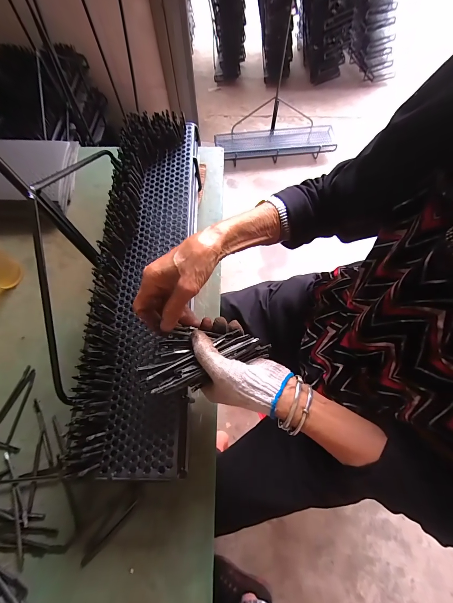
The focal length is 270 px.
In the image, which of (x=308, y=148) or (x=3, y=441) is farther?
(x=308, y=148)

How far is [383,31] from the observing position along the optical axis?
1409 mm

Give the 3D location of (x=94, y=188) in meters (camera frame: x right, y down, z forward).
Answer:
(-0.292, -0.250, 0.587)

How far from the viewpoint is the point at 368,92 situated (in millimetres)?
1678

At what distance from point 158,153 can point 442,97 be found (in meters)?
0.429

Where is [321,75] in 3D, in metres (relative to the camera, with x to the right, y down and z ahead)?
(0.541, -1.289, 1.514)

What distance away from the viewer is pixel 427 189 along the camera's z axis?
22.2 centimetres

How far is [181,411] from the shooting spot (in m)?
0.343

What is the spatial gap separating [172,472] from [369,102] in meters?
2.111

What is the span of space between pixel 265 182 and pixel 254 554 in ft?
4.936

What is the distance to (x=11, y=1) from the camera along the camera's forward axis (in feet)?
2.253

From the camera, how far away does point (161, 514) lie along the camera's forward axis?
38.0 centimetres

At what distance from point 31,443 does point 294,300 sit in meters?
0.494

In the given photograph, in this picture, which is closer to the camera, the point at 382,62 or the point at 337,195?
the point at 337,195

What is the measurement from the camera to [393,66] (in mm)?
1572

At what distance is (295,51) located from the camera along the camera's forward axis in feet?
6.576

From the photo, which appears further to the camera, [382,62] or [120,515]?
[382,62]

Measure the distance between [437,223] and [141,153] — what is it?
44.9cm

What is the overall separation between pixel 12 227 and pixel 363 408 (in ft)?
2.345

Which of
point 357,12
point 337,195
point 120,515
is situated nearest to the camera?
point 337,195

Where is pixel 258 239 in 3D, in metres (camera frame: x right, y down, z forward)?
(0.043, -0.085, 0.362)

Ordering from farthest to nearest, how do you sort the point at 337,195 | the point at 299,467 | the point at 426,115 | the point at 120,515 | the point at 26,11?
the point at 26,11 → the point at 299,467 → the point at 120,515 → the point at 337,195 → the point at 426,115

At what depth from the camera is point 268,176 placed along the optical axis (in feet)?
4.519
